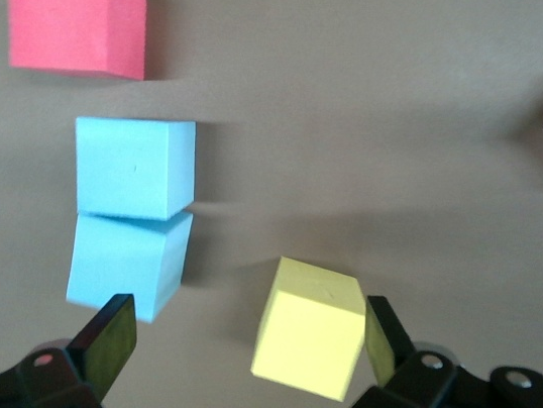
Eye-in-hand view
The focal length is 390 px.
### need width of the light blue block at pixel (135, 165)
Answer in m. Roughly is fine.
Approx. 0.08 meters

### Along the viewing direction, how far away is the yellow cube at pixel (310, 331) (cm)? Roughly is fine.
Approx. 25 centimeters

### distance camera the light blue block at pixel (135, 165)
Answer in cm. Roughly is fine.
Approx. 24 centimeters

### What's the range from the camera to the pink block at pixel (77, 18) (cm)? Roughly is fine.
Approx. 23 centimeters

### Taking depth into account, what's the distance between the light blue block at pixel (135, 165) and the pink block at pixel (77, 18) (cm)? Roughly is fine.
Approx. 9 centimeters

